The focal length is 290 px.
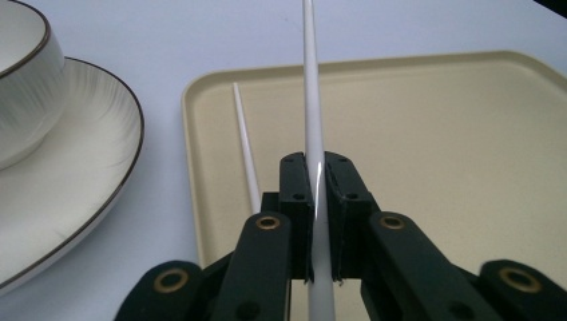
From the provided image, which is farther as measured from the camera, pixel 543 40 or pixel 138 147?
pixel 543 40

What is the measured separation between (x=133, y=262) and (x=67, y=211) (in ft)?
0.156

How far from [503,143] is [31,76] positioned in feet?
1.033

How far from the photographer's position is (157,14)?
12.66 inches

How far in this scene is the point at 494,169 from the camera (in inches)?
8.48

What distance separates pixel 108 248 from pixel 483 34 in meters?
0.465

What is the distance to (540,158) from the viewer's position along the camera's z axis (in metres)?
0.228

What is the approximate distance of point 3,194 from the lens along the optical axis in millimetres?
160

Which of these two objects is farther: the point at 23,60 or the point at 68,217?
the point at 68,217

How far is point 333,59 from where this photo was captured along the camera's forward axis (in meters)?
0.295

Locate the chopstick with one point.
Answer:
(310, 100)

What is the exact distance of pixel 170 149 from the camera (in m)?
0.199

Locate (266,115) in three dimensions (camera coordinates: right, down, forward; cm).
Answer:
(-1.3, -3.5, 22.9)

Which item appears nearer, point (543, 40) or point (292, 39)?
point (292, 39)

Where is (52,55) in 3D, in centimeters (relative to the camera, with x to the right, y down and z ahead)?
(-11.8, -5.4, 14.7)

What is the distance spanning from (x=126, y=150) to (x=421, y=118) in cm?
22.6

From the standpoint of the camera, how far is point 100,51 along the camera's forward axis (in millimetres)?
265

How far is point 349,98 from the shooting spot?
253 millimetres
